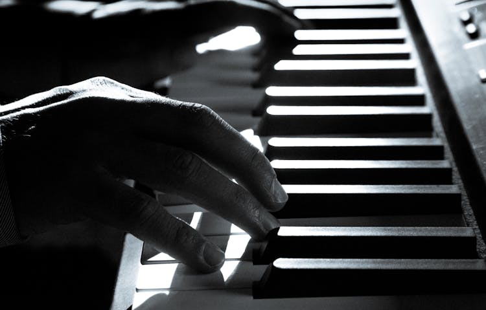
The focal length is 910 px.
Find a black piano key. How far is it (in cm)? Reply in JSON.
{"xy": [366, 244], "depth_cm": 38.5}
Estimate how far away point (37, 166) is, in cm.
40.5
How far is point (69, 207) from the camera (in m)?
0.404
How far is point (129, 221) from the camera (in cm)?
39.4
